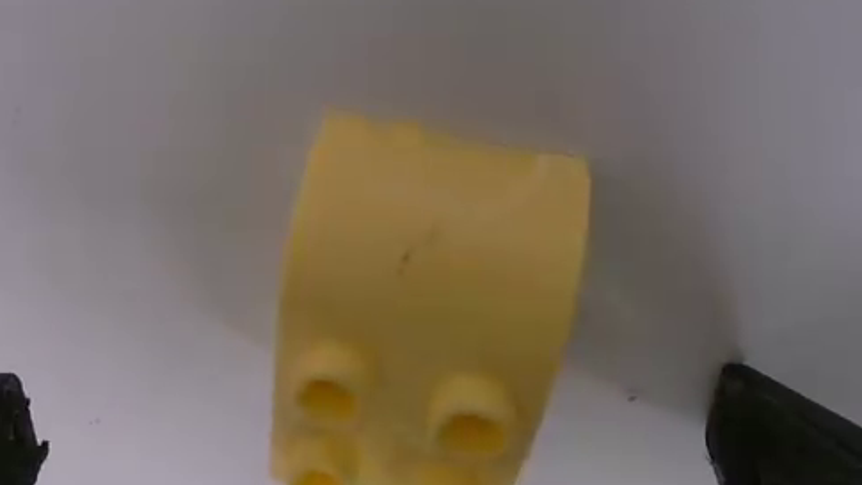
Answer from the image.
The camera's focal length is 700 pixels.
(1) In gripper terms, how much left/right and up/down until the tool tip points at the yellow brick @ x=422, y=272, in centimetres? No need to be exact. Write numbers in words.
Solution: One centimetre to the right, three centimetres up
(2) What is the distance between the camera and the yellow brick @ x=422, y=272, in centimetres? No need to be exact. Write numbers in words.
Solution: Seven centimetres
